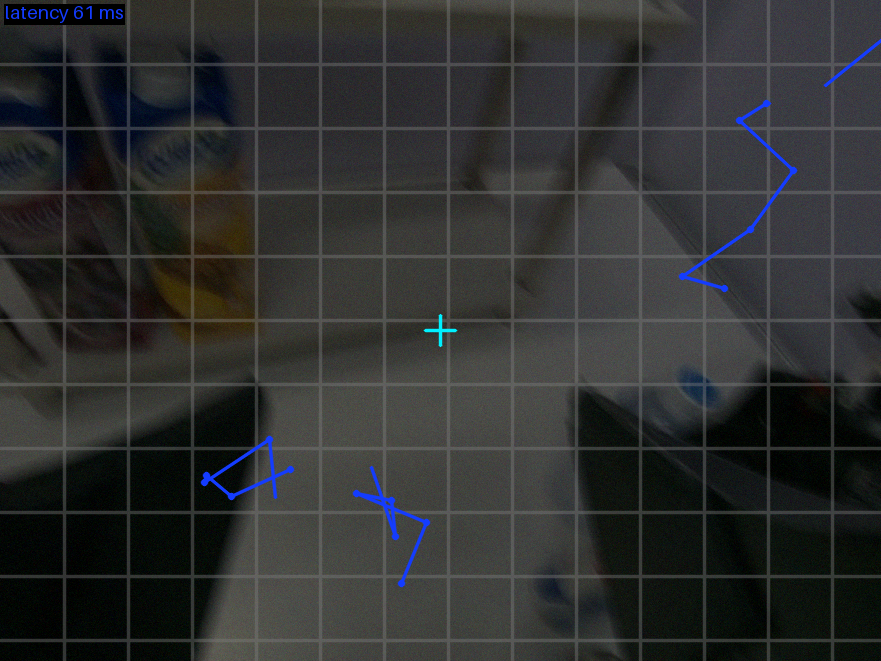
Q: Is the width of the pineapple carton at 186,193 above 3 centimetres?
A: yes
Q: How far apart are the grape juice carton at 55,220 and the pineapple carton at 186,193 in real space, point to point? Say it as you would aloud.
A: eight centimetres
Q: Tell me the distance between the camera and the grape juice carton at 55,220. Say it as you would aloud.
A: thirty-two centimetres
